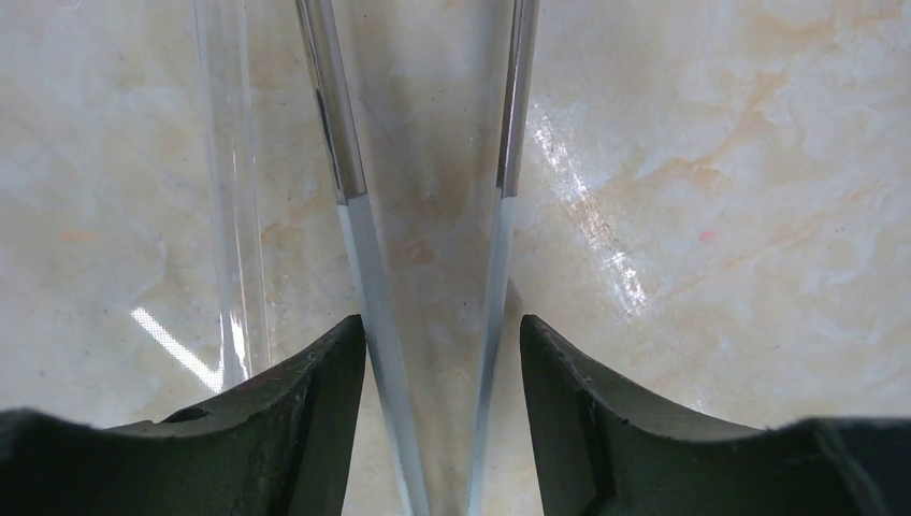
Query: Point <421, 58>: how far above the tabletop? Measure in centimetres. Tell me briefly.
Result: It's 0.0 cm up.
